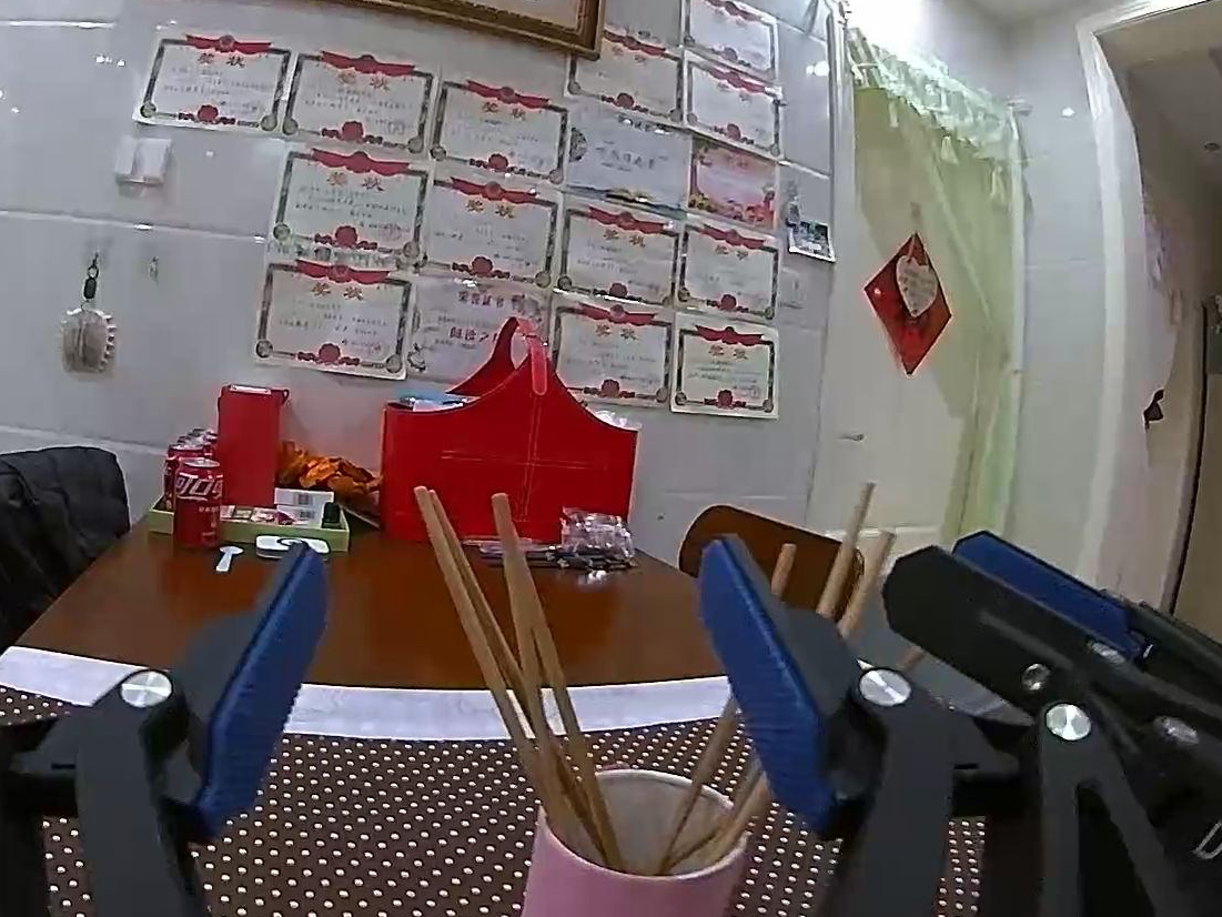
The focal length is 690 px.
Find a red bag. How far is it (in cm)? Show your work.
Location: (506, 456)
Edge pixels: (380, 427), (638, 434)
Apparent size = √((638 - 380)² + (434 - 427)²) = 258 px
Actual size ≈ 43.3 cm
Depth = focal length × actual size / apparent size = 690 × 43.3 / 258 = 115.8 cm
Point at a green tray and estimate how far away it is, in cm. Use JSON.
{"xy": [249, 531], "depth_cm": 88.9}
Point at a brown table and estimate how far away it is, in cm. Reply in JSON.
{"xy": [395, 612], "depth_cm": 72.0}
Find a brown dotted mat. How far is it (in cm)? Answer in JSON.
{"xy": [373, 878], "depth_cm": 28.3}
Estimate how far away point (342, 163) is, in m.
1.195
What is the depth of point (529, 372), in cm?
108.2
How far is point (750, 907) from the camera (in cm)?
27.0
